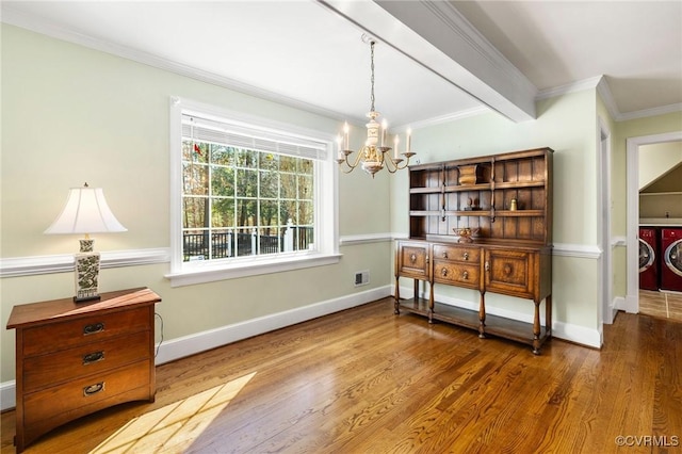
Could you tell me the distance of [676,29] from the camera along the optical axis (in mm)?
2113

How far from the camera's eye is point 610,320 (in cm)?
359

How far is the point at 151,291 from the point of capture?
2.33 m

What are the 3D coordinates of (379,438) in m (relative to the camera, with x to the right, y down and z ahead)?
(0.21, 1.14, 1.74)

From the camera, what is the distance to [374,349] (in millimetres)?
2883

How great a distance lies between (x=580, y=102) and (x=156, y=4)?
3.50 meters

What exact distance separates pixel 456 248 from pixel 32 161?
348 cm

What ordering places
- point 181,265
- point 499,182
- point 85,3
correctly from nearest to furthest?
point 85,3 → point 181,265 → point 499,182

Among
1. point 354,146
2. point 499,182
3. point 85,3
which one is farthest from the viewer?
point 354,146

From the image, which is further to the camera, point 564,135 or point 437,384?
point 564,135

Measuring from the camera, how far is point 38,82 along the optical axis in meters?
2.07

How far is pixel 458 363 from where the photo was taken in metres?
2.60

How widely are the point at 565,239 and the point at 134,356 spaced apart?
12.1 ft

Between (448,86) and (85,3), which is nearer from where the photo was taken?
(85,3)

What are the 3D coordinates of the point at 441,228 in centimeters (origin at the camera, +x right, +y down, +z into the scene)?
(124, 2, 396)

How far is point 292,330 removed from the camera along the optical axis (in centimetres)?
330

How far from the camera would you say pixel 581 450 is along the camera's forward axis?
1.64 m

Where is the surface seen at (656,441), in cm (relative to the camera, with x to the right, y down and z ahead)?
(167, 114, 170)

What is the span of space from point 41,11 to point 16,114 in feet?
2.12

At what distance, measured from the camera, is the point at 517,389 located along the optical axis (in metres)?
2.21

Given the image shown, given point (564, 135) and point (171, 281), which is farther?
point (564, 135)

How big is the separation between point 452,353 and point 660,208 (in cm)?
565

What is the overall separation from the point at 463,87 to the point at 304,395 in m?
2.58
